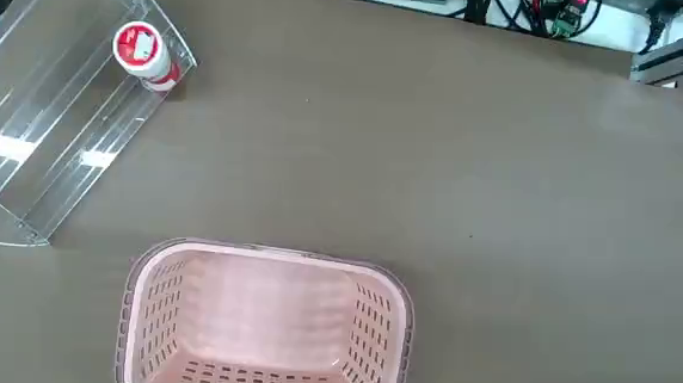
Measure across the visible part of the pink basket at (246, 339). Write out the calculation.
Actual span ~ 29.9 cm
Edges: (119, 326), (408, 357)
Span in pixels = sqrt((408 - 119)**2 + (357 - 326)**2) = 291 px
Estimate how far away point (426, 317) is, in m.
0.67
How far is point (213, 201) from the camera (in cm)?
63.8
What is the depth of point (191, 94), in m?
0.62
